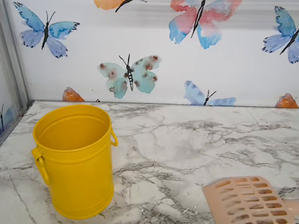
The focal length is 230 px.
need width of the yellow bucket at column 74, row 161
A. 22.1 cm B. 13.9 cm C. 8.7 cm
C.
From where this photo was taken, how far away is the yellow bucket at column 74, row 161?
A. 25.4 cm B. 231.3 cm C. 53.0 cm D. 110.8 cm
A.
Looking at this picture, how long is the yellow bucket at column 74, row 161?
A. 14.6 cm B. 7.4 cm
A.
